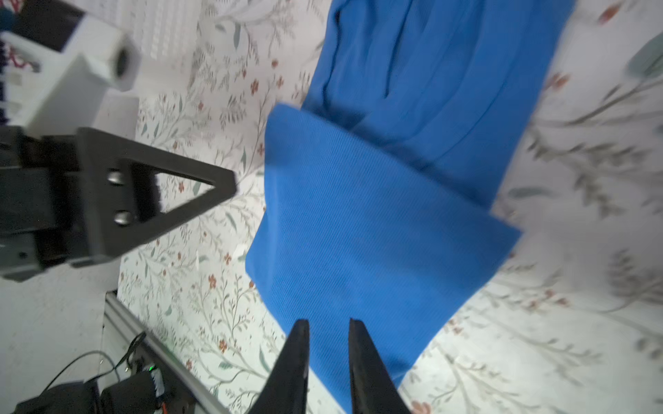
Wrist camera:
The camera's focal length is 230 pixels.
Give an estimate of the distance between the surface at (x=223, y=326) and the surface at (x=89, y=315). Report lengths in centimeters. 48.4 centimeters.
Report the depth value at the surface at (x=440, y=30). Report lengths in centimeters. 16.9 centimeters.
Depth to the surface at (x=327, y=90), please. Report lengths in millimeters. 221 millimeters.
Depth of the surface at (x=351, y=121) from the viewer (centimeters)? 20.5 centimeters.
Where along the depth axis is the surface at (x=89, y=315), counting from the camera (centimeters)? 53.1 centimeters.
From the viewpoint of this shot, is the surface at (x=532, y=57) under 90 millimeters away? No.
